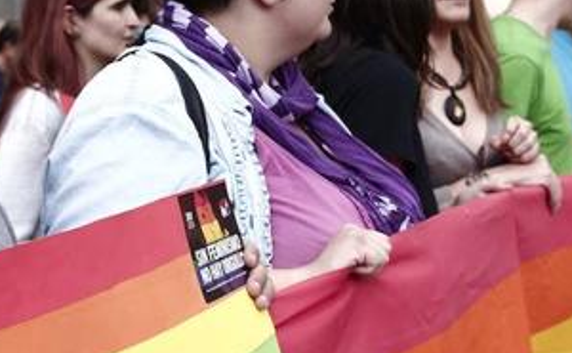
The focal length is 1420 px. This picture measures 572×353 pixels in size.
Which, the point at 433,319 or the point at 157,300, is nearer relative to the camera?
the point at 157,300

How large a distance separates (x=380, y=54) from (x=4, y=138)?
1318 mm

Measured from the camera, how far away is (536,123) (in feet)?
14.1

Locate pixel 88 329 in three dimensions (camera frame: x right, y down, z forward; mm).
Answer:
(-258, 200, 1863)

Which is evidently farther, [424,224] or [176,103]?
[424,224]

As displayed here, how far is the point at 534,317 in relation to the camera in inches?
147

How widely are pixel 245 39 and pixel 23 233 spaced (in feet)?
4.92

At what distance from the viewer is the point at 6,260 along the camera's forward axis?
1.74m

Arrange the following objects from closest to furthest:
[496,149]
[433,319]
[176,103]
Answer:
[176,103], [433,319], [496,149]

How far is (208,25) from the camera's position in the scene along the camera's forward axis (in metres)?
2.52

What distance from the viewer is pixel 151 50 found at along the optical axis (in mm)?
2479

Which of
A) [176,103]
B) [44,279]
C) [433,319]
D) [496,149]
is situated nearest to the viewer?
[44,279]

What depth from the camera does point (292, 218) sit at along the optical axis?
101 inches

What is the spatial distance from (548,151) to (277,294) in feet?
7.13

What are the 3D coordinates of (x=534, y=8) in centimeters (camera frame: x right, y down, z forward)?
(82, -55, 467)

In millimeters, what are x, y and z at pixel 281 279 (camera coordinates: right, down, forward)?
(-8, 175, 2411)

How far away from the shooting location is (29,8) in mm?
4407

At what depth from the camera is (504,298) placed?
340 cm

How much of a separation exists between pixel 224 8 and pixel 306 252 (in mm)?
467

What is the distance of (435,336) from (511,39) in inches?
66.7

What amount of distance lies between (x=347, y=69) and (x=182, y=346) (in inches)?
52.9

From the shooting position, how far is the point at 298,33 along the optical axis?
8.56ft

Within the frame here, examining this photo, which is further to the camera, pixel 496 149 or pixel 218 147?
pixel 496 149
